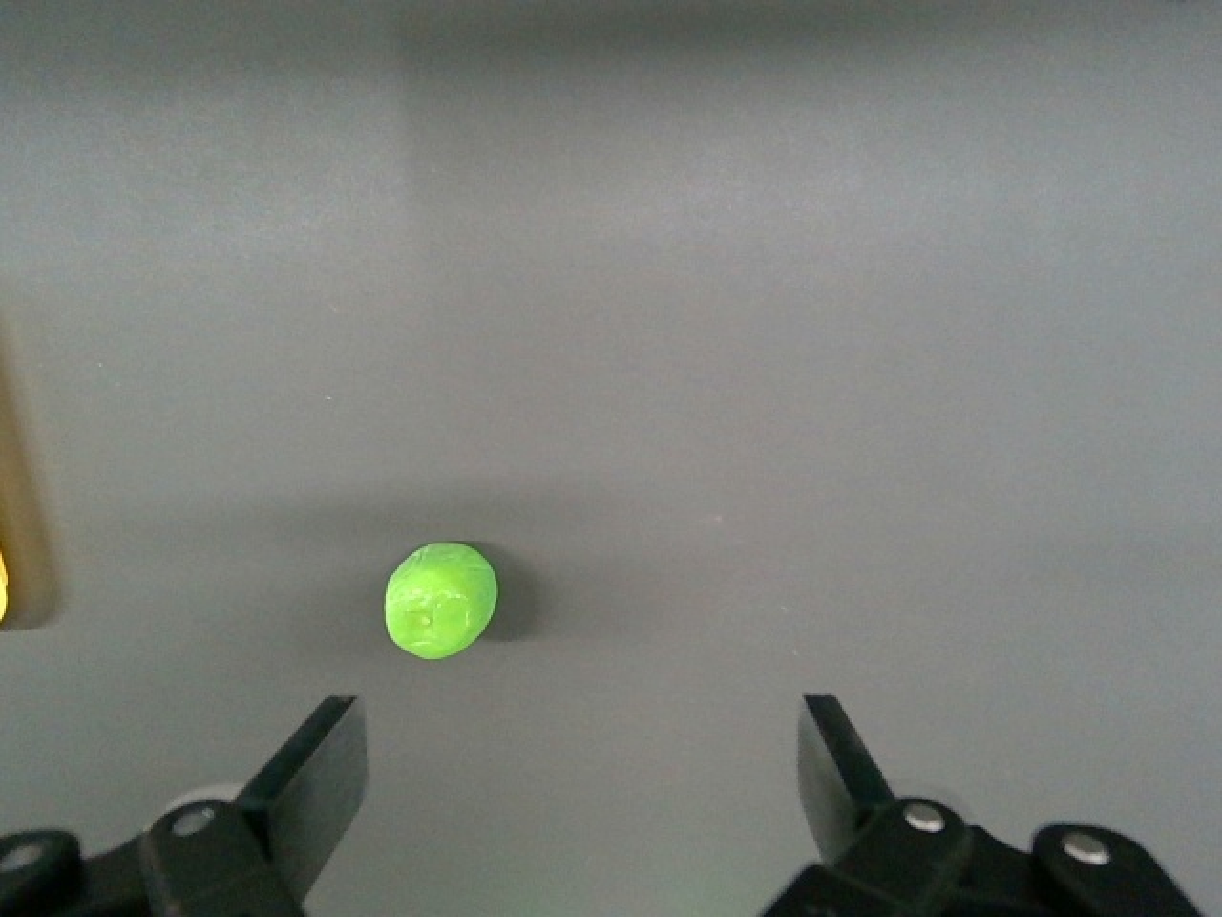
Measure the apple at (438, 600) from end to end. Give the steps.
True size ≈ 8.4 cm
Edges: (395, 644), (483, 556)
Size in the image = √((483 - 395)² + (644 - 556)²) = 124 px
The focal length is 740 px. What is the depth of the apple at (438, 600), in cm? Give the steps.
Distance = focal length · true size / size in the image = 740 · 8.4 / 124 = 50.1 cm
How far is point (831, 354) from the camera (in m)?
0.512
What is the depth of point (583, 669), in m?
0.569
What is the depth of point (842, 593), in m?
0.552
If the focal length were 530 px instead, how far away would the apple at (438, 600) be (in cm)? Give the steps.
Distance = focal length · true size / size in the image = 530 · 8.4 / 124 = 35.9 cm
